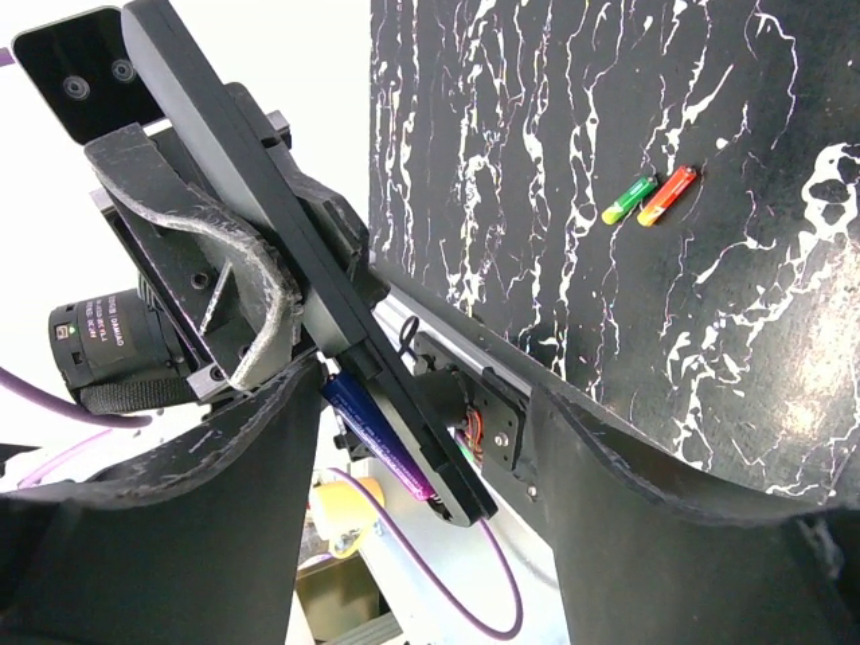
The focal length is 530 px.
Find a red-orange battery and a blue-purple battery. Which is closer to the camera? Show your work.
Red-orange battery: pixel (681, 178), depth ≈ 30.3 cm
Blue-purple battery: pixel (344, 393), depth ≈ 14.0 cm
Comparison: 14.0 < 30.3
Closer to the camera: blue-purple battery
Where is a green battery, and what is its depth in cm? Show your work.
Pixel: (647, 184)
Edges: (605, 222), (653, 178)
Apparent size = √((653 - 605)² + (222 - 178)²) = 65 px
True size ≈ 4.3 cm
Distance from the camera = focal length · true size / apparent size = 530 · 4.3 / 65 = 35.1 cm
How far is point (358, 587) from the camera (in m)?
3.049
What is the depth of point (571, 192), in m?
0.391
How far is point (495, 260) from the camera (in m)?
0.486
